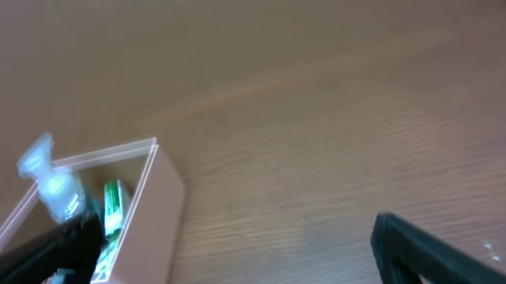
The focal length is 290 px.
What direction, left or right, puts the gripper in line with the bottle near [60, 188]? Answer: left
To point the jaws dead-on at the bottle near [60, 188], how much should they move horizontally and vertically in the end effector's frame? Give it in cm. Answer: left by 21.1 centimeters / down by 14.2 centimeters
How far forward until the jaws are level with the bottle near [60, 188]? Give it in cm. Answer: roughly 20.8 centimeters
